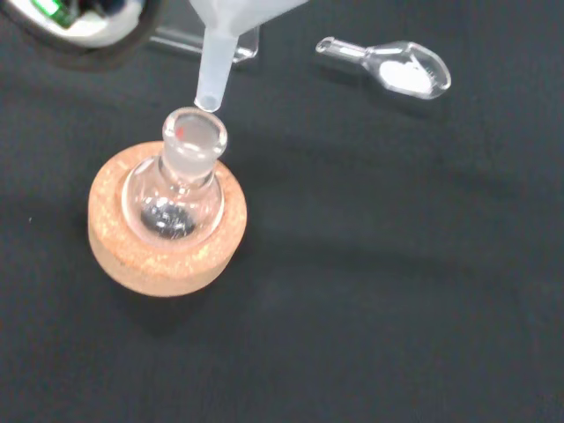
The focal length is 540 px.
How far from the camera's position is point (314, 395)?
0.28 meters

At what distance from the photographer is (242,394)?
0.27 meters

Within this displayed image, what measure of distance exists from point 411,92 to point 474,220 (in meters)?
0.11

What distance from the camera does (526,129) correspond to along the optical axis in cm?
44.1

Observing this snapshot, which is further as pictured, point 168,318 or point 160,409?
point 168,318

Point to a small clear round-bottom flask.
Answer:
(181, 180)

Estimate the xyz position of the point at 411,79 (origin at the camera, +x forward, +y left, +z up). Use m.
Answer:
(0.413, -0.097, 0.101)

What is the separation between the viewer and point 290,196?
1.093ft

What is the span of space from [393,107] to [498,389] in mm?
205

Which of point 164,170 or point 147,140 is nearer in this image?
point 164,170

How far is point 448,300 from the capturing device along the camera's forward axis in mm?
335

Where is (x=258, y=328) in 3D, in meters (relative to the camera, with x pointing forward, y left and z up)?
(0.287, 0.014, -0.062)

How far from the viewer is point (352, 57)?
1.319 feet

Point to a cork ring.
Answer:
(163,254)

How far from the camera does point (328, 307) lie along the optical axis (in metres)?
0.31

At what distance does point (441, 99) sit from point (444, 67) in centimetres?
2.4

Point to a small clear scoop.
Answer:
[396,68]

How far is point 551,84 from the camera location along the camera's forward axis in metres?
0.48

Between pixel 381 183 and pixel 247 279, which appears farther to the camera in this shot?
pixel 381 183

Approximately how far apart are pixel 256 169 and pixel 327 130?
0.07 meters
